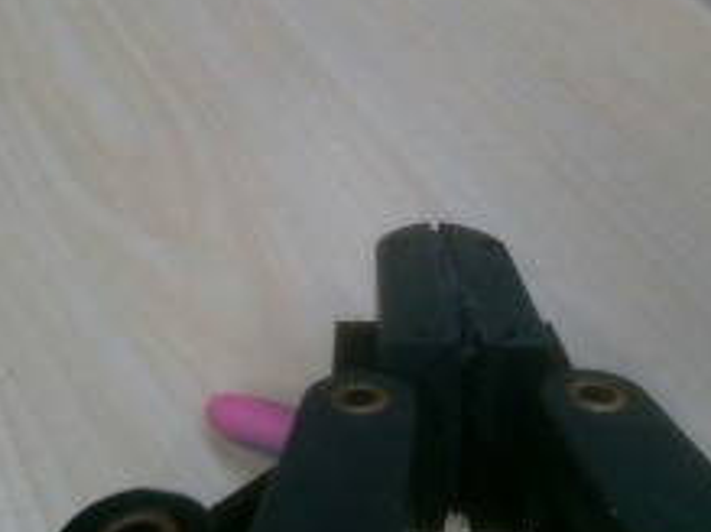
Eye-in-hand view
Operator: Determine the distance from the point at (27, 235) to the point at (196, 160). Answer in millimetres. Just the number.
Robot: 39
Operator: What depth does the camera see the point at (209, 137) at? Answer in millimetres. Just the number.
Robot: 157
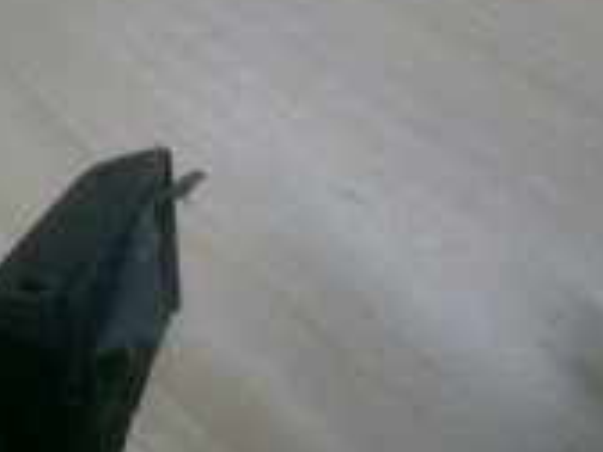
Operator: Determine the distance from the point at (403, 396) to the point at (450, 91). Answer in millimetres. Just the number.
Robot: 56
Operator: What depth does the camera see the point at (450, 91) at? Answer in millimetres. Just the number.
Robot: 143
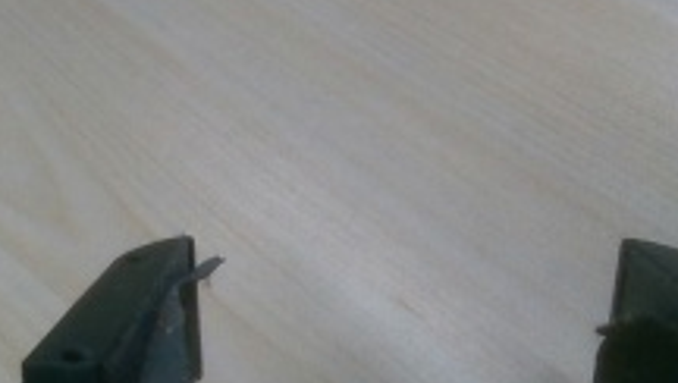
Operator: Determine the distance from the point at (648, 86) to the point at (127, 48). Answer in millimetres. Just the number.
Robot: 127
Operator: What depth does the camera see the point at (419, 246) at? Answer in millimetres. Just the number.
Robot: 140
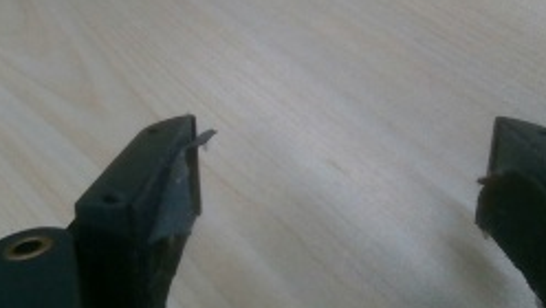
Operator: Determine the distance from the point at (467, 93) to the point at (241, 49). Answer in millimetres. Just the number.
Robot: 70
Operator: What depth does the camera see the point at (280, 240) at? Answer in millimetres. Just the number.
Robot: 125
